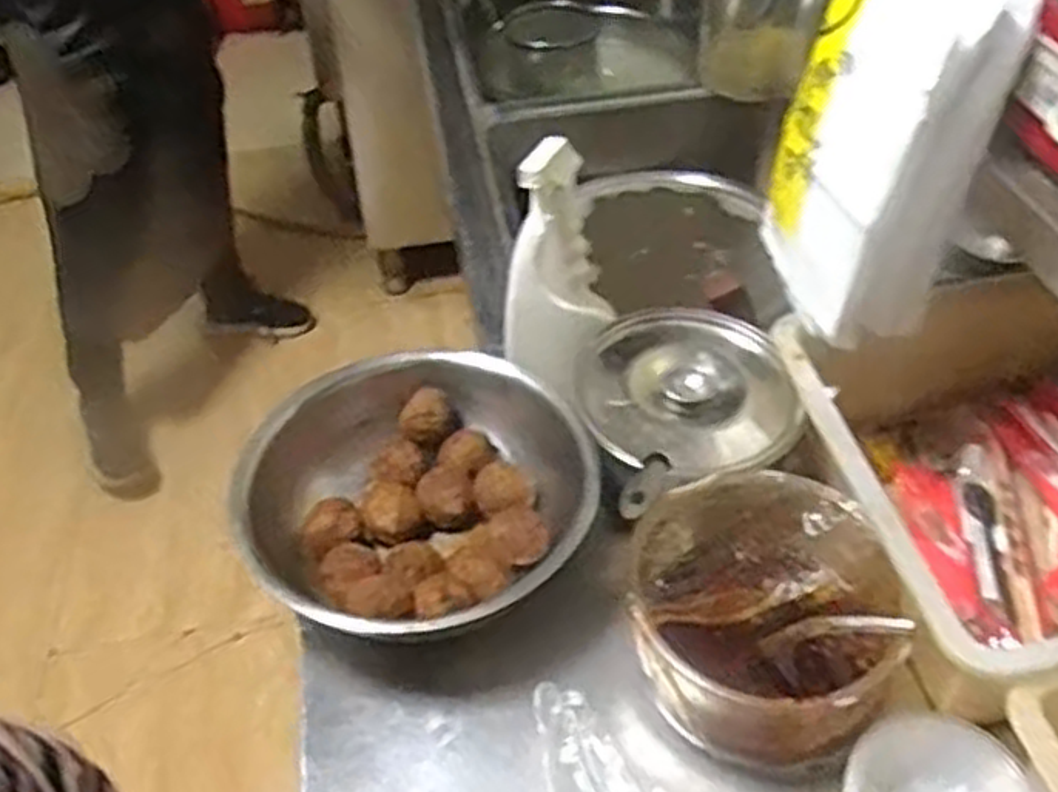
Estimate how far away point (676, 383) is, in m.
0.761
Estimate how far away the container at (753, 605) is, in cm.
66.3
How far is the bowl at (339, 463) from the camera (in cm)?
77.2
